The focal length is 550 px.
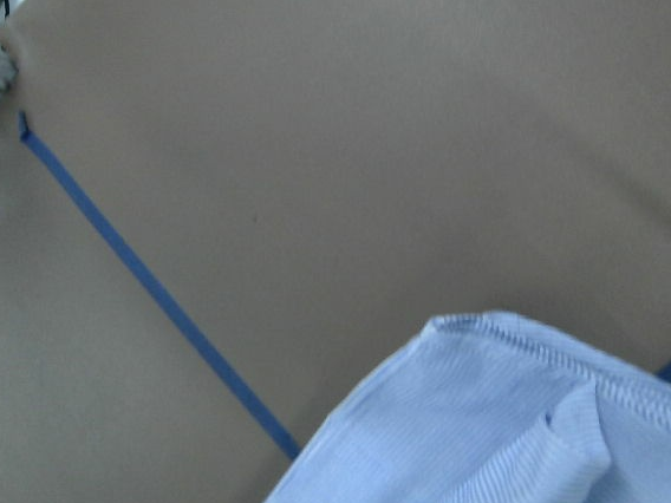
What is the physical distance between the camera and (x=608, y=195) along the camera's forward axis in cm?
22.2

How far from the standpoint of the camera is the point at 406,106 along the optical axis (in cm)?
25.6

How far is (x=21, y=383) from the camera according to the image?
36.2 cm

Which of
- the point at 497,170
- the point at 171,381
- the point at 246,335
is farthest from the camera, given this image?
the point at 171,381

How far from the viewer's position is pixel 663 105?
213 millimetres

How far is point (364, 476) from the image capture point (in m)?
0.274

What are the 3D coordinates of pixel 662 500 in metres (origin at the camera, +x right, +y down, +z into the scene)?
(0.123, 0.094, 0.203)

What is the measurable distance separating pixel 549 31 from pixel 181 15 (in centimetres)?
19.5

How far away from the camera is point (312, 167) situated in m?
0.276

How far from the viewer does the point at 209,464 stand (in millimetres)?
306

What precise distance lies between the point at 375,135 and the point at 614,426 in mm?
162

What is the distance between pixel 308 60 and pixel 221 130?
61mm

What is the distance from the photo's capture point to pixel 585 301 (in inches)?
8.89

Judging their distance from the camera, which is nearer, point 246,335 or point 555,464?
point 555,464

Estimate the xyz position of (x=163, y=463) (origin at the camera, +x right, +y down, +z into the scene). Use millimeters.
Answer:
(-99, 122, 319)

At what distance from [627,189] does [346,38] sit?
0.481 feet

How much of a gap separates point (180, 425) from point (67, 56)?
232 millimetres

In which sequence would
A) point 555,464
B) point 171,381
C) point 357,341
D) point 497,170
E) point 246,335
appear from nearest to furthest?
point 555,464, point 497,170, point 357,341, point 246,335, point 171,381

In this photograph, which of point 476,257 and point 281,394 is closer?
point 476,257

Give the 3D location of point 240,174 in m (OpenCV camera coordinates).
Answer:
(-0.051, -0.041, 0.292)

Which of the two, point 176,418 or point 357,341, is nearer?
point 357,341

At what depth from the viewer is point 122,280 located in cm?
32.5

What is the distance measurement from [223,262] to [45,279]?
133mm
